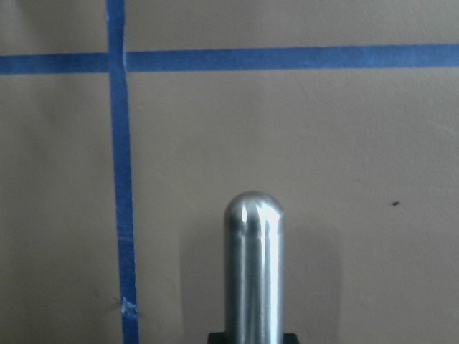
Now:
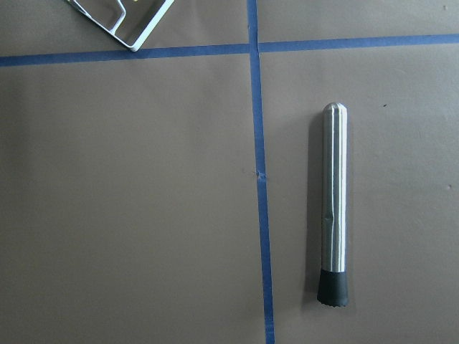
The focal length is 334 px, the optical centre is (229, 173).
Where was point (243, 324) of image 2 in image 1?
out of view
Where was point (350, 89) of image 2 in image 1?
[317, 161]
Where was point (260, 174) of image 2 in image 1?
[128, 304]
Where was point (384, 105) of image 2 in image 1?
[395, 203]
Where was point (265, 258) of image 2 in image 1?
out of view
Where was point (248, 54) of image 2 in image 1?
[106, 76]
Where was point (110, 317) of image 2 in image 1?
out of view
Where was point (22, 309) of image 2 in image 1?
out of view
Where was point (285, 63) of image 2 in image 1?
[179, 97]
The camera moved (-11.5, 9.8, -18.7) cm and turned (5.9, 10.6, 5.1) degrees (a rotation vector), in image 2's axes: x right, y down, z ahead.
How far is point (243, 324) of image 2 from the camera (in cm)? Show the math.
Match in image 1: out of view, so can't triangulate
Depth by eye ~ 36.2 cm
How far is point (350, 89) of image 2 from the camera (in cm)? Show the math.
Match in image 1: (317, 161)
Lens distortion: small
Without the rotation = (317, 161) rotated by (-5.9, -10.6, -5.1) degrees = (254, 190)
Parallax in y = 190 - 89 = 101 px
Pixels from centre = 190 - 173 = 17 px
Depth = (focal length * move down - pixels from centre * move ahead) / parallax = (334 * 9.8 - 17 * (-18.7)) / 101 = (3273.2 - (-317.9)) / 101 = 3591.1 / 101 = 35.6 cm
